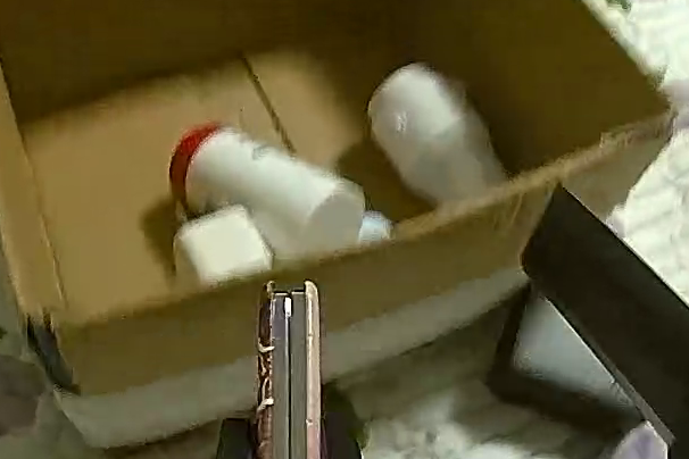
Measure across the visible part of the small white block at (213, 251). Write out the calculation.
Real size ≈ 2.9 cm
Edge pixels: (178, 266), (259, 233)
Apparent size = sqrt((259 - 178)^2 + (266 - 233)^2) = 87 px
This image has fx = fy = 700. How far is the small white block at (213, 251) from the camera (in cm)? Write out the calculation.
Distance = focal length * real size / apparent size = 700 * 2.9 / 87 = 23.3 cm
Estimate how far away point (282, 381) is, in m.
0.103
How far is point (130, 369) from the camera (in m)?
0.178
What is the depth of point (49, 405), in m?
0.241
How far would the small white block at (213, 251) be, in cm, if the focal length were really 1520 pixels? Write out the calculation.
Distance = focal length * real size / apparent size = 1520 * 2.9 / 87 = 50.7 cm
